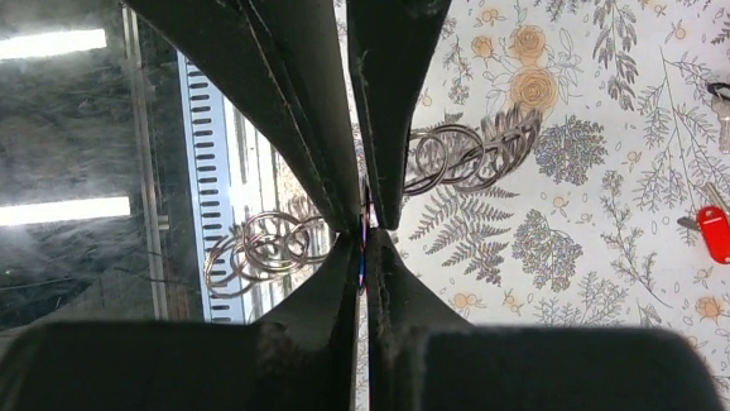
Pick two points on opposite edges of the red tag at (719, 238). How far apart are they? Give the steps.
Physical span ~ 4.9 cm
Opposite edges: (707, 206), (729, 263)
Span in pixels = sqrt((729 - 707)**2 + (263 - 206)**2) = 61 px
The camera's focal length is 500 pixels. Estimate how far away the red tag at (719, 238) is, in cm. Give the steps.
Depth = focal length * physical span / span in pixels = 500 * 4.9 / 61 = 40.2 cm
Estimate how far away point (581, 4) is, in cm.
41.2
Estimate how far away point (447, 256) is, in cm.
44.1
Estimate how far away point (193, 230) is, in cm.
46.6
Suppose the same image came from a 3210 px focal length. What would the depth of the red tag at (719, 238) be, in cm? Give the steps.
Depth = focal length * physical span / span in pixels = 3210 * 4.9 / 61 = 257.9 cm
